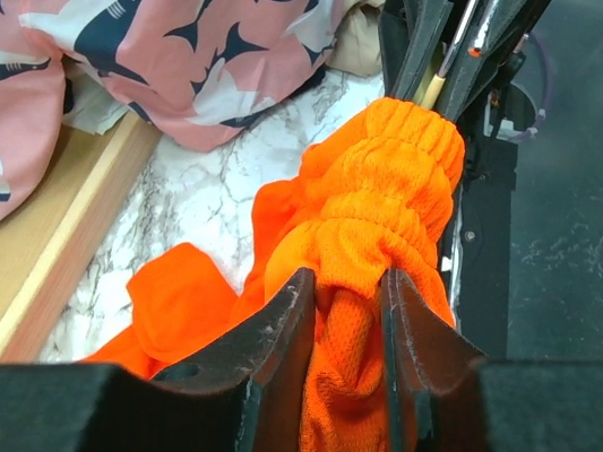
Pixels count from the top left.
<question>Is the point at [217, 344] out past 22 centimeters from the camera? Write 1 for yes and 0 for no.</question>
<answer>0</answer>
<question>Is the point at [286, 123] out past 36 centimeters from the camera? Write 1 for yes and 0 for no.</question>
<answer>1</answer>
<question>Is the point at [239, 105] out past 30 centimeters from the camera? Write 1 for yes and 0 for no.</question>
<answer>1</answer>
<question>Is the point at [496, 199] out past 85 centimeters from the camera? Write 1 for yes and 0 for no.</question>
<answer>0</answer>
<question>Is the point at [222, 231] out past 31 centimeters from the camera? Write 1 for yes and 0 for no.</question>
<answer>1</answer>
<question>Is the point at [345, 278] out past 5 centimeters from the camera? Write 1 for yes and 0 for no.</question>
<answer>1</answer>
